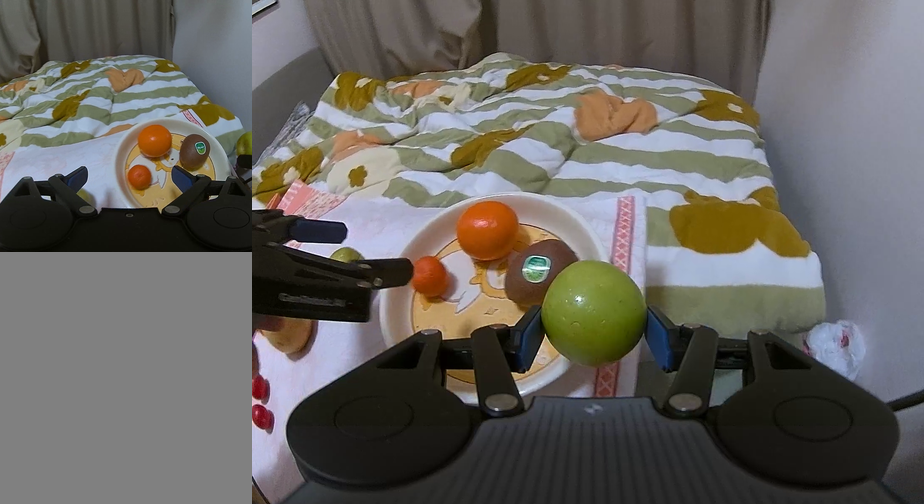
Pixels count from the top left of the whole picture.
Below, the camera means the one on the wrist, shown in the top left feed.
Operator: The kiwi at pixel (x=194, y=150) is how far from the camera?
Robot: Approx. 8.3 in
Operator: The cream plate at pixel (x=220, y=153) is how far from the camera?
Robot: Approx. 8.6 in
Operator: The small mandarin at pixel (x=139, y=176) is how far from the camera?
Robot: Approx. 7.7 in
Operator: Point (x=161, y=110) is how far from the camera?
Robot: Approx. 21.7 in
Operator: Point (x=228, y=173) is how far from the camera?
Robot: Approx. 7.3 in
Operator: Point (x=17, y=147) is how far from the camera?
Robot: Approx. 19.7 in
